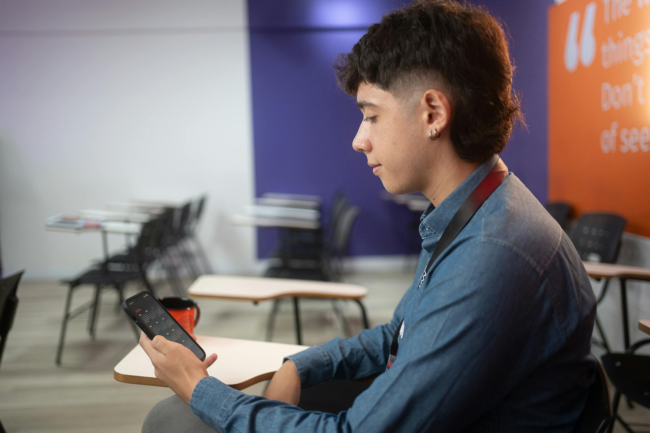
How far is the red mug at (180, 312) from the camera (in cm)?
118.8
